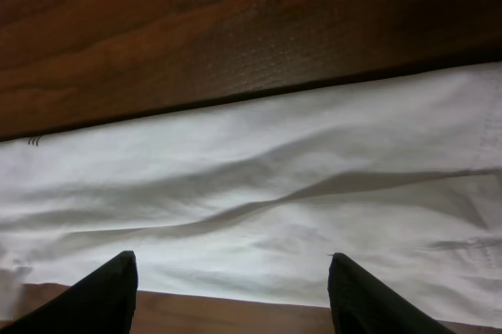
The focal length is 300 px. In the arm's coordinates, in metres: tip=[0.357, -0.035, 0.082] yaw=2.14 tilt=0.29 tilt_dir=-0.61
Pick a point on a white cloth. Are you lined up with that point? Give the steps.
White cloth: pixel (241, 188)
Going straight down, the gripper lands at: (278, 145)
Error right in the image ≈ -0.021 m
Error up in the image ≈ -0.033 m
Image right, in the arm's axes = (cos(yaw), sin(yaw)) = (cos(2.14), sin(2.14)) = (-0.539, 0.842)
Image up, in the arm's axes = (-sin(yaw), cos(yaw)) = (-0.842, -0.539)
Move = error right * image right + error up * image up = -0.021 * (-0.539, 0.842) + (-0.033) * (-0.842, -0.539) = (0.039, 0.000) m
Goal = tip + move = (0.357, -0.035) + (0.039, 0.000) = (0.396, -0.035) m
Distance to move = sqrt(0.039^2 + 0.000^2) = 0.039 m
Lined up (within 0.02 m)? 0.039 >= 0.02, so no
